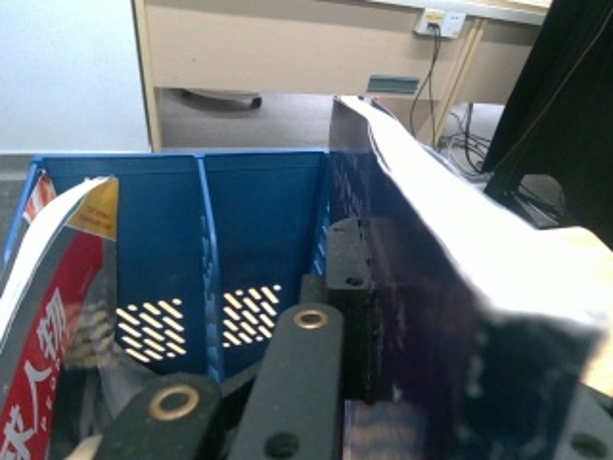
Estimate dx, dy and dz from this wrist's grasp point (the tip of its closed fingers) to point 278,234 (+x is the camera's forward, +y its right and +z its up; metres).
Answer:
(0.205, -0.038, 0.004)

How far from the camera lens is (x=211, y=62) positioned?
1.426 meters

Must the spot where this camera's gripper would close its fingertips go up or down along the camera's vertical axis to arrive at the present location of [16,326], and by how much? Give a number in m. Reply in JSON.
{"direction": "down", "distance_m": 0.030}

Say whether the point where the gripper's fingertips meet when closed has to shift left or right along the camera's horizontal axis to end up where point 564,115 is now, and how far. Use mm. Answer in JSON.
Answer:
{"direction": "right", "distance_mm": 955}

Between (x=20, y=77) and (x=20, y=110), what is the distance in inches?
4.49

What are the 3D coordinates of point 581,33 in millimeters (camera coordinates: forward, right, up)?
(1295, 904, 646)

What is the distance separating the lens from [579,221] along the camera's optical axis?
63.64 inches

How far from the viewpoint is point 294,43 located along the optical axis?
1436 millimetres

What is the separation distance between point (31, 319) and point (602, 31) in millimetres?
1677

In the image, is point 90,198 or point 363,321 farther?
point 90,198

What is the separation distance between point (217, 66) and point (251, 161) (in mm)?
1310

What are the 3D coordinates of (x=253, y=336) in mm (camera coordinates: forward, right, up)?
(405, -50, -103)

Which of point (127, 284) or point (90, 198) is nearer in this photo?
point (90, 198)

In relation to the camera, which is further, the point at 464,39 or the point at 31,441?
the point at 464,39

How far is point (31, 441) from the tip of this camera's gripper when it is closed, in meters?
0.162

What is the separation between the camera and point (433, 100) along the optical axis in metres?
1.736

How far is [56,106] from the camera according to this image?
4.536 ft

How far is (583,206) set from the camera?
1599 millimetres

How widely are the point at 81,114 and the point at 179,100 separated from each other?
2.160ft

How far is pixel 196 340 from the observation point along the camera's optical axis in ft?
1.246

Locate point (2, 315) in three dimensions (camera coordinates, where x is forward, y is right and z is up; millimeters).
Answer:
(163, -114, -32)

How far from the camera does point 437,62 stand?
5.264ft

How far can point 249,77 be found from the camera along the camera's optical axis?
1.495 meters

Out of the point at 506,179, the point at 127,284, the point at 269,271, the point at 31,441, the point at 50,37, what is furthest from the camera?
the point at 506,179

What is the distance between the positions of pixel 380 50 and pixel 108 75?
932 mm

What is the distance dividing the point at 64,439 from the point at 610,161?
180.9cm

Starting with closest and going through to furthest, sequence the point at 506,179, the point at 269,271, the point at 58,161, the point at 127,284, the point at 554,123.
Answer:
the point at 58,161, the point at 127,284, the point at 269,271, the point at 554,123, the point at 506,179
